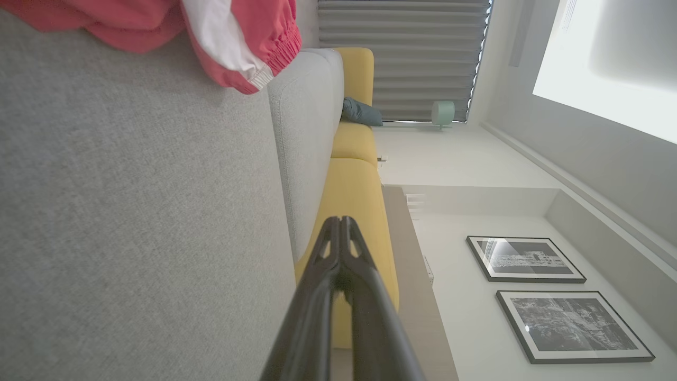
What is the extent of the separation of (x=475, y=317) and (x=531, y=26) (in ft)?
10.99

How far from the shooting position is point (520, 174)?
2285 millimetres

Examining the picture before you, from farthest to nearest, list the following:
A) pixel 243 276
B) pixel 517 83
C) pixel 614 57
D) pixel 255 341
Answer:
pixel 517 83 > pixel 614 57 > pixel 255 341 > pixel 243 276

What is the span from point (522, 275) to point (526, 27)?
9.858 feet

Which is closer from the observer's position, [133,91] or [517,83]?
[133,91]

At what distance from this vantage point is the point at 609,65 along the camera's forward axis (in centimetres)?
193.1

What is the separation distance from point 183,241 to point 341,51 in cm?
282.5

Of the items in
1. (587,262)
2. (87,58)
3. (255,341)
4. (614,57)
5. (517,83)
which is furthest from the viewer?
(517,83)

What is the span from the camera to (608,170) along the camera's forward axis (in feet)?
6.31

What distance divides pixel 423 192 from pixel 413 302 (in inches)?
46.11

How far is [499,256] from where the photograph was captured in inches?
67.87

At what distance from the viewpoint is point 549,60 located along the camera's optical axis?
2530 mm

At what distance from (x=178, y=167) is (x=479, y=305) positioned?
1.65 meters

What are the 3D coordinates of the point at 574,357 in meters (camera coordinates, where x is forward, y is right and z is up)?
(1.146, 1.107, -0.732)

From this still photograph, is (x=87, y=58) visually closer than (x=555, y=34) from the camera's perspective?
Yes

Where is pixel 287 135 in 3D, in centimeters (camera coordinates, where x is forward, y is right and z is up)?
(60.8, -11.9, 15.6)

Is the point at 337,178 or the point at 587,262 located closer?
the point at 337,178

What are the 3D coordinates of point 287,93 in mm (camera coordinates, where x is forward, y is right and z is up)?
(609, -120, 256)

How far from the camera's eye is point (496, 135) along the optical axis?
3218 mm

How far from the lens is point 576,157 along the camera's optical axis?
87.39 inches

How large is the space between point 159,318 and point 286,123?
50.4 cm

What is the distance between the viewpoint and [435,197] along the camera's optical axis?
6.990 ft

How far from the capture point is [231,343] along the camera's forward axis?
258 mm
